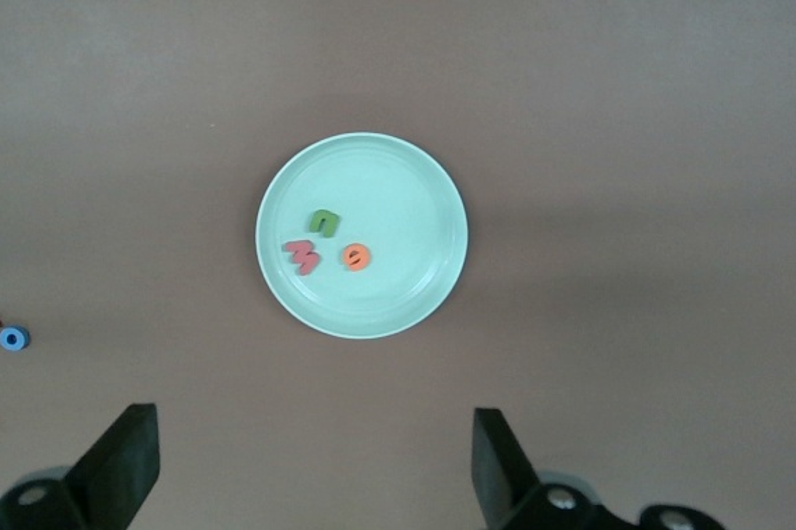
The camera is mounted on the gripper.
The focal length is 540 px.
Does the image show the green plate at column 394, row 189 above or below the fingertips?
Above.
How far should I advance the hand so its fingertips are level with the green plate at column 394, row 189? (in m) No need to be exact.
0.36 m.
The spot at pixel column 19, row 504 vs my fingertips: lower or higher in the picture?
Lower.
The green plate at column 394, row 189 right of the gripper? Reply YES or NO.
YES.
